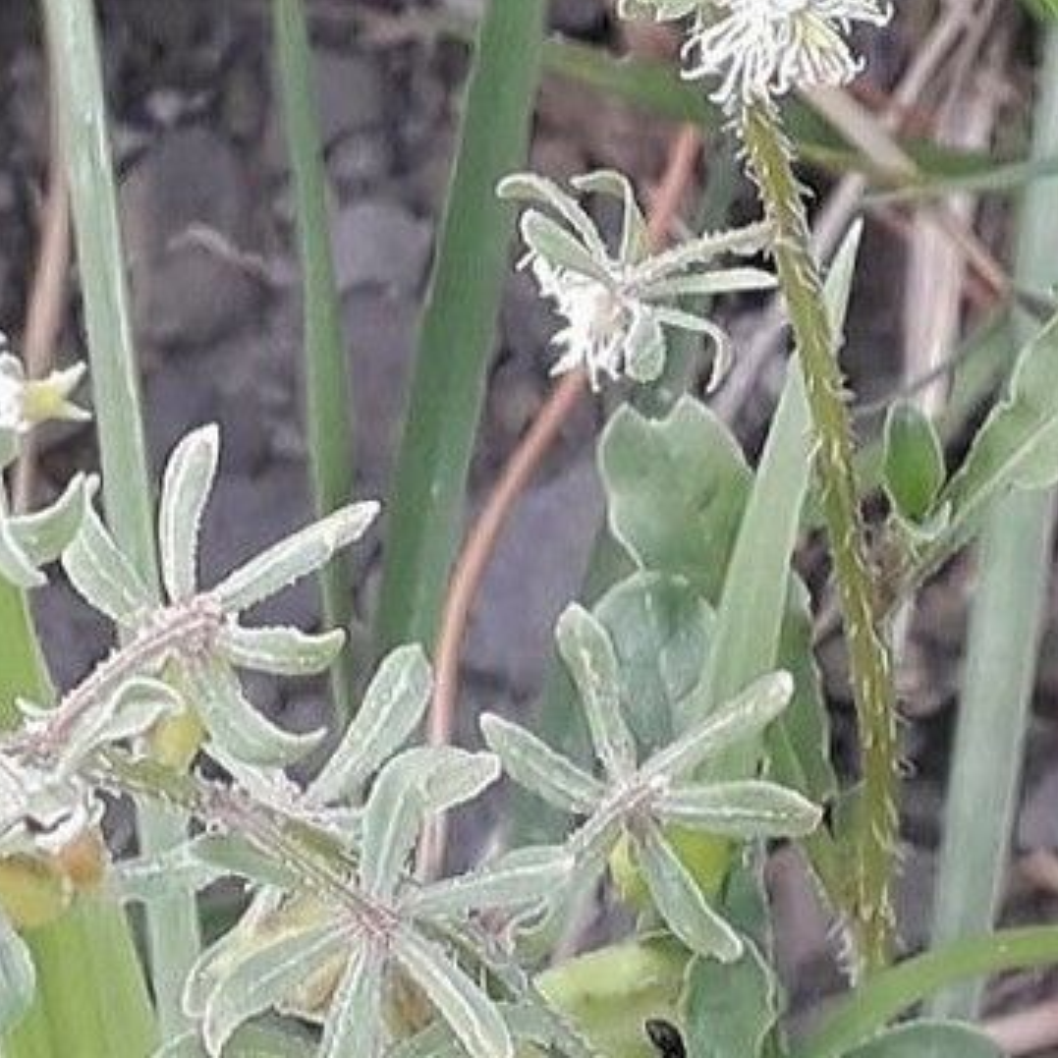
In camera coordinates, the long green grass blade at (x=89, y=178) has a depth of 32.4 centimetres.
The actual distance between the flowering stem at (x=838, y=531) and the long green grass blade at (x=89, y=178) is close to 6.0 centimetres.
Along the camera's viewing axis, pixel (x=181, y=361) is 46.1 centimetres out.
